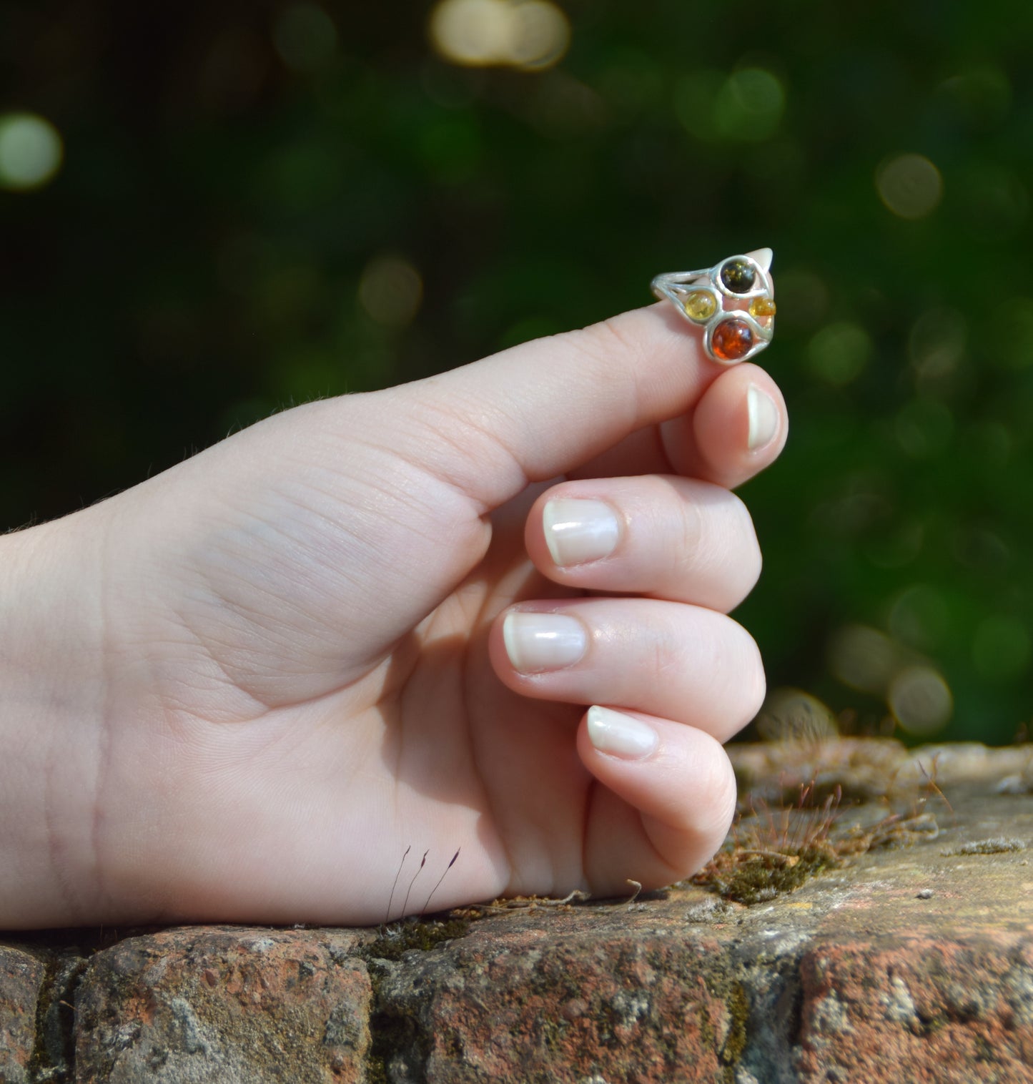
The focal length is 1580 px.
The segment joining the silver ring located at (726,304) and the surface at (318,764) has a length of 8.3 cm.
From the lens, the silver ring located at (726,304) is about 21.0 cm away.
The actual distance between the surface at (349,627) and the surface at (694,372) is close to 5.7 cm.
From the viewpoint of this photo, the surface at (31,771) is 20.7 cm away.
Measured from the camera, the surface at (349,627) is 21.1 cm away.
